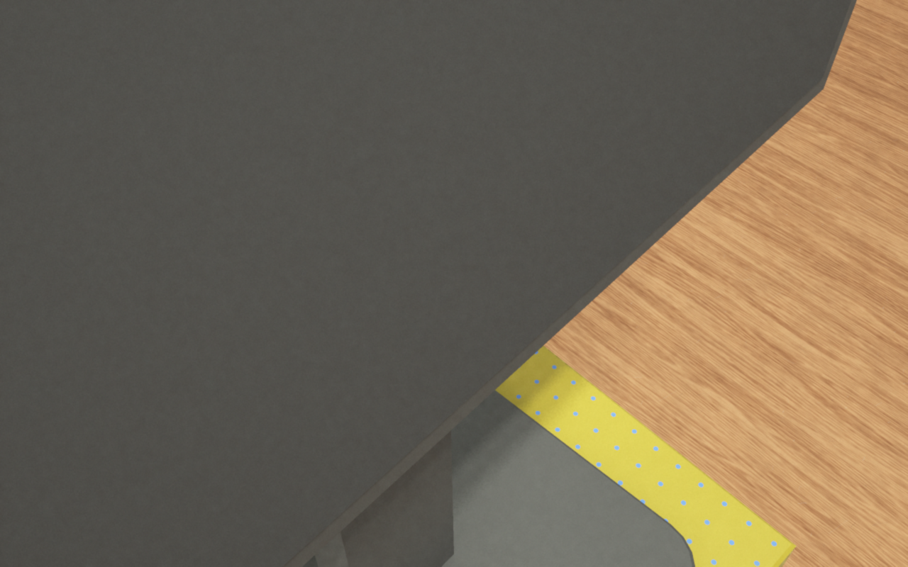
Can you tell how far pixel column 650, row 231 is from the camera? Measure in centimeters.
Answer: Roughly 34.3 centimetres from the viewpoint.
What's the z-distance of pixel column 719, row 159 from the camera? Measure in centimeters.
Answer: Somewhere near 35.9 centimetres.
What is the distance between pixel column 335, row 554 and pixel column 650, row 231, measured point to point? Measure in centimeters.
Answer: About 17.3 centimetres apart.
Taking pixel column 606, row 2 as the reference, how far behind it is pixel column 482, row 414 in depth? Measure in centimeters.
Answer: About 23.4 centimetres.
